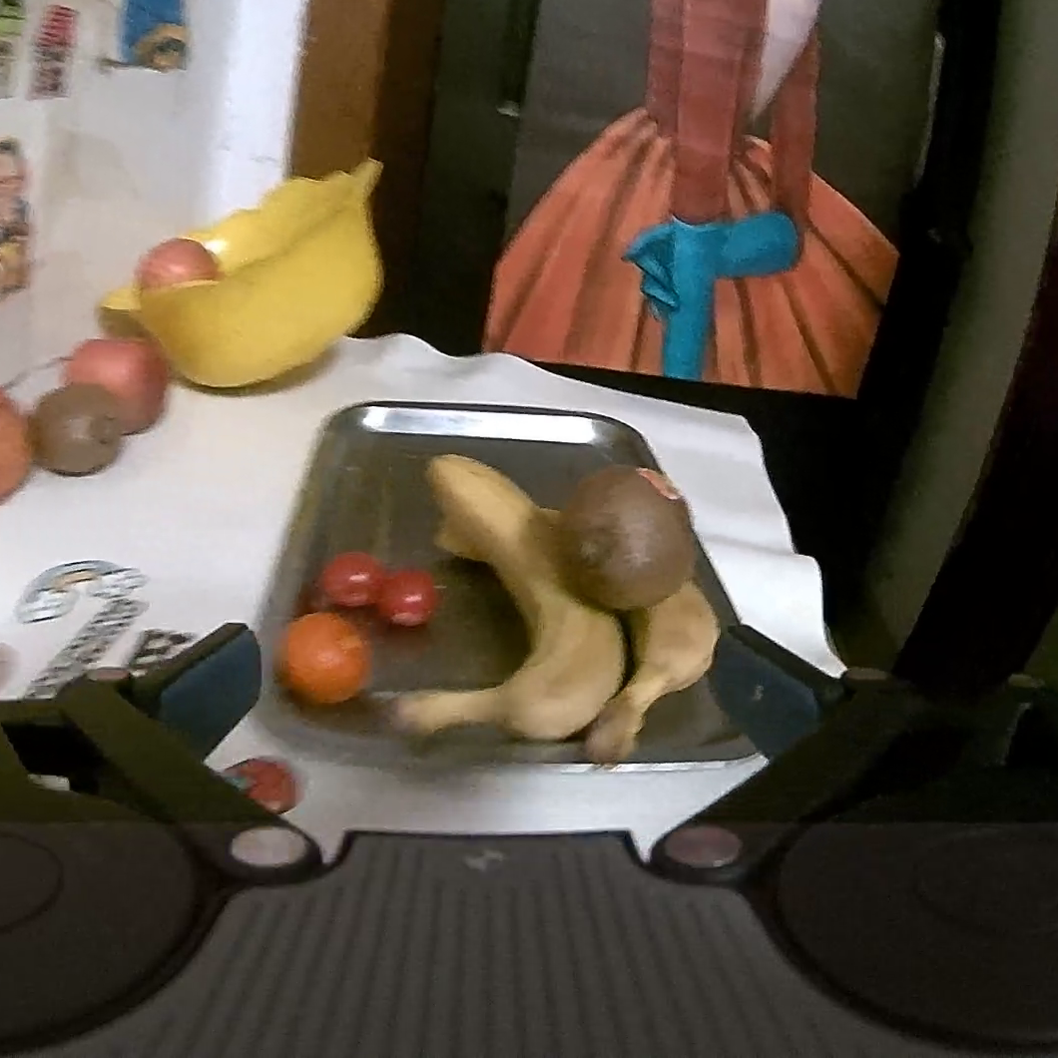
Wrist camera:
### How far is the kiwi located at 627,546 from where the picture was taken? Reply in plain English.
The depth of the kiwi located at 627,546 is 265 millimetres.

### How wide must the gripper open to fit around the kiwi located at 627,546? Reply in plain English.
A gripper closing on the kiwi located at 627,546 needs an opening of about 52 millimetres.

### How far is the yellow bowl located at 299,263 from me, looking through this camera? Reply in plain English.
The distance from the camera to the yellow bowl located at 299,263 is 438 millimetres.

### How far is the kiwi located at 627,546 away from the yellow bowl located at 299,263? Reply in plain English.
Taking depth into account, the kiwi located at 627,546 and the yellow bowl located at 299,263 are 284 millimetres apart.

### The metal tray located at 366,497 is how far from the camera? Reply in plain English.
Looking through the camera, the metal tray located at 366,497 is about 404 millimetres away.

